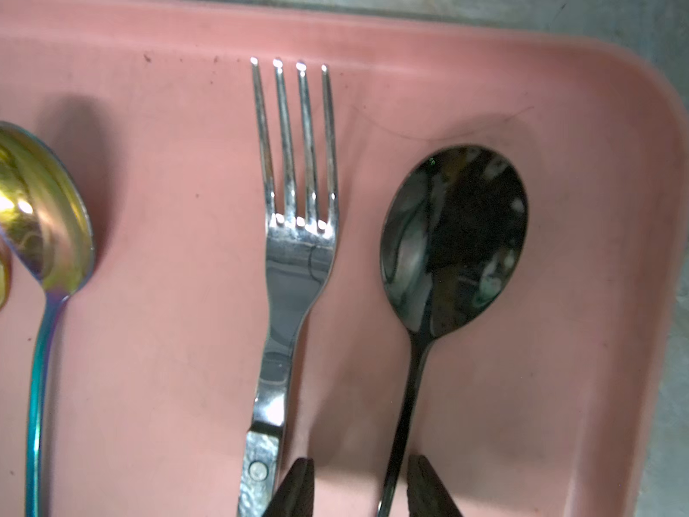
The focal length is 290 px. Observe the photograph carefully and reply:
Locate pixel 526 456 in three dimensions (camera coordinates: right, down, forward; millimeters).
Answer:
(61, 62, 95)

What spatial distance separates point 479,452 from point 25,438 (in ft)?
0.57

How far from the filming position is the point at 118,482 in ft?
0.39

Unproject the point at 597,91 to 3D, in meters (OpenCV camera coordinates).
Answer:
(0.071, -0.043, 0.078)

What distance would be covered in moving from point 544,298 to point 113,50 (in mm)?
157

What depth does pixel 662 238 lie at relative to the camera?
0.08m

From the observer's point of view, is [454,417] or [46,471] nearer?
[454,417]

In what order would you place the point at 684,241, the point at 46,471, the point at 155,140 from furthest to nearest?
the point at 46,471 > the point at 155,140 > the point at 684,241

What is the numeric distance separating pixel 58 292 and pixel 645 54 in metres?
0.20

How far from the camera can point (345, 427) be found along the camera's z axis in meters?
0.10

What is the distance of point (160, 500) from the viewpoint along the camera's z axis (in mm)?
118

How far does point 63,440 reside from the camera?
0.389 feet

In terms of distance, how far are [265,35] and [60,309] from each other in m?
0.11

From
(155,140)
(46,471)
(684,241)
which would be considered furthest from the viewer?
(46,471)

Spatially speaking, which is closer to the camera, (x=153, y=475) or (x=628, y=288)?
(x=628, y=288)

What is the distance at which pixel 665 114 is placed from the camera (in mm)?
73

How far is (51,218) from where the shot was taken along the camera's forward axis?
98 millimetres

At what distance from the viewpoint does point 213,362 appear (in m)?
0.10

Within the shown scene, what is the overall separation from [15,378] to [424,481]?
15.0 centimetres

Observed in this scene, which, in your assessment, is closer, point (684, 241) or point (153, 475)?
point (684, 241)

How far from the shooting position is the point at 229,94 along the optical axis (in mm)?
93

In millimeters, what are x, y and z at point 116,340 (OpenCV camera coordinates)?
(-82, 28, 108)

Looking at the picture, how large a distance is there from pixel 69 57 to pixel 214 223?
0.233 feet
